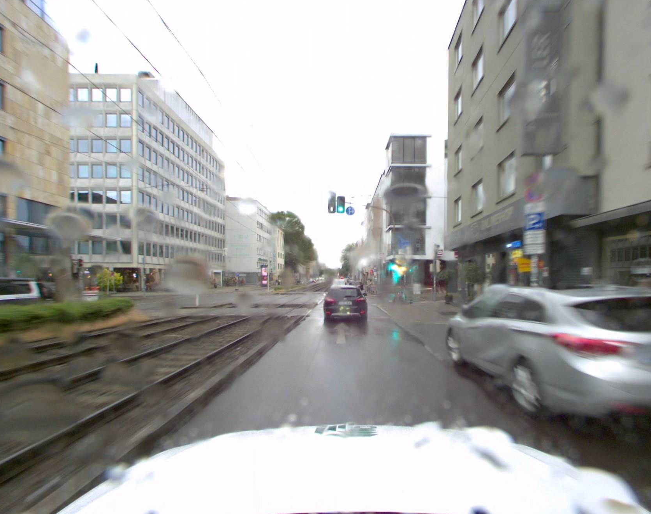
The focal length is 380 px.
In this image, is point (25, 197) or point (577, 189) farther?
point (25, 197)

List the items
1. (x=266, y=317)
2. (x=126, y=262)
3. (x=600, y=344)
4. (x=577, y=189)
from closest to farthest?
(x=600, y=344) < (x=577, y=189) < (x=266, y=317) < (x=126, y=262)

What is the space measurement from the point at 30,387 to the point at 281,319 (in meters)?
11.5

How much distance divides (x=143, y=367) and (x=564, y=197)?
11.0 meters

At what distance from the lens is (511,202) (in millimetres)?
13915

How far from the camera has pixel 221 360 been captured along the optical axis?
26.2ft

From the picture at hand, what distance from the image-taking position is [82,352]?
28.6 feet

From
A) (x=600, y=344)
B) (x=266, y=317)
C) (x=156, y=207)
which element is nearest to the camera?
(x=600, y=344)

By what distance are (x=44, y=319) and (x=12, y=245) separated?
1684 cm

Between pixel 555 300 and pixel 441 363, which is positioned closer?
pixel 555 300

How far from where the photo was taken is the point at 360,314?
14.2 metres

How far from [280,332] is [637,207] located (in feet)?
29.3

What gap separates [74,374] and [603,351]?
314 inches

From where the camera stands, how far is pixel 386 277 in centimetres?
5394

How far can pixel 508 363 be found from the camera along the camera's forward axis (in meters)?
4.58

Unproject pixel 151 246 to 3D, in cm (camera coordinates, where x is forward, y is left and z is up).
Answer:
(5488, 2461, 123)

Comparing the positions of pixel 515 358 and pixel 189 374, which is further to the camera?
pixel 189 374

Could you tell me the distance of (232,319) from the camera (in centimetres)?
1771

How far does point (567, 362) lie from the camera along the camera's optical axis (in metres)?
3.50

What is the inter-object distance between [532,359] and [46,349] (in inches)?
426

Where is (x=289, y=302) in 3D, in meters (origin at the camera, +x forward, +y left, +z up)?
(28.44, 2.65, -3.48)

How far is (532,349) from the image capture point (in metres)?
4.04

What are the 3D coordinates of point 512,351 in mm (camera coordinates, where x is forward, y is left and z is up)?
(4463, -2298, -1142)
